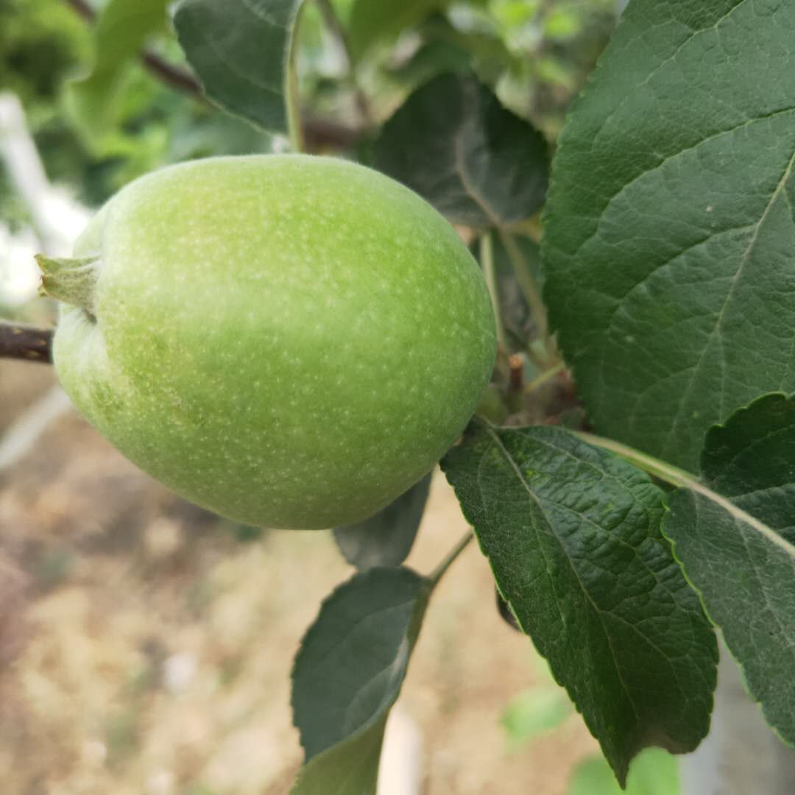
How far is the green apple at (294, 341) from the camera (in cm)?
9.5
